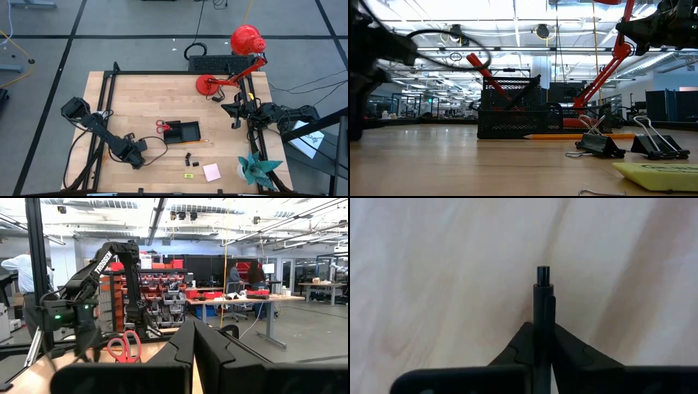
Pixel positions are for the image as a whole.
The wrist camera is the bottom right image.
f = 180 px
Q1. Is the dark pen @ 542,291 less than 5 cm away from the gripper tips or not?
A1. yes

